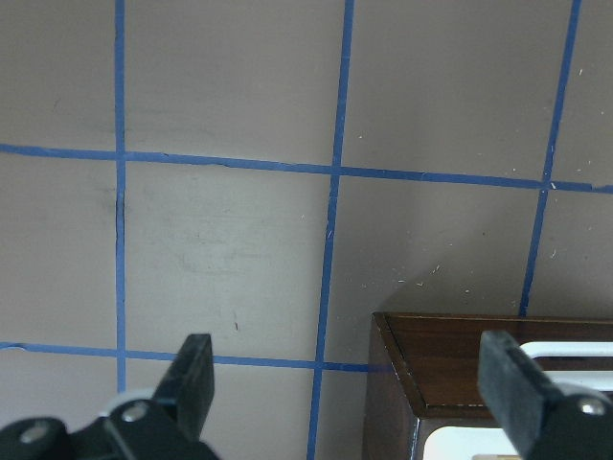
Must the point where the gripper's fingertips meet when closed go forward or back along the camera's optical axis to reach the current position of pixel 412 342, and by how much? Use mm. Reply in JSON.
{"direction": "forward", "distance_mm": 291}

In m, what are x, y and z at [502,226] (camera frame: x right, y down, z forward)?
(0.217, -0.003, 0.515)

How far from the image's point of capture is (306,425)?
55.6cm

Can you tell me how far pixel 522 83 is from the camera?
0.487 meters

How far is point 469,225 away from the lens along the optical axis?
20.25 inches

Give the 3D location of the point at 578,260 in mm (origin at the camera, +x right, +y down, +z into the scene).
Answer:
(310, 36, 525)

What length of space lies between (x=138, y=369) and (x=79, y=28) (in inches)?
15.27

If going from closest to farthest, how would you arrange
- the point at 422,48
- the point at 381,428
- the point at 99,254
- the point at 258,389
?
the point at 381,428 → the point at 422,48 → the point at 99,254 → the point at 258,389

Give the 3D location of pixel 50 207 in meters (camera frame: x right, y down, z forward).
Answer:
(-0.296, -0.025, 0.501)

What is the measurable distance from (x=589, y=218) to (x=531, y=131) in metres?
0.124

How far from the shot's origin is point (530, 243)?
52.0 centimetres

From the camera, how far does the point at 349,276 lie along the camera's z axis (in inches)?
20.57

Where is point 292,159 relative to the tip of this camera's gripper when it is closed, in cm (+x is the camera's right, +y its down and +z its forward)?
(-3.5, -11.6, 33.8)

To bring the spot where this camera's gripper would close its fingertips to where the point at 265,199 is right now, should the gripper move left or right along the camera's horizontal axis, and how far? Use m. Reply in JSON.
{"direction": "left", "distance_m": 0.066}

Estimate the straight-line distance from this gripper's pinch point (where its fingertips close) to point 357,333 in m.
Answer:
0.388

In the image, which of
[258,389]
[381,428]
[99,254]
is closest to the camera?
[381,428]

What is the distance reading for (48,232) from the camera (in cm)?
50.6

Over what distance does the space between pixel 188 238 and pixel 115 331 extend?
14.5 cm

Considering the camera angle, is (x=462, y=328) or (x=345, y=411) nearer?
(x=462, y=328)

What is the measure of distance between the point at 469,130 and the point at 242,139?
0.251m

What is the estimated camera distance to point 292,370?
542 millimetres

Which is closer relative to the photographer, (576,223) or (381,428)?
(381,428)

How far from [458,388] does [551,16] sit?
0.396m

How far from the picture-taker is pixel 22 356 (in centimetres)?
53.3

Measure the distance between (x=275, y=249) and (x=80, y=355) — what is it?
0.267m

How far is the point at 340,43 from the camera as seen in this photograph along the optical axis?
1.559 ft

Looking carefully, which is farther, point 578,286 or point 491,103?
point 578,286
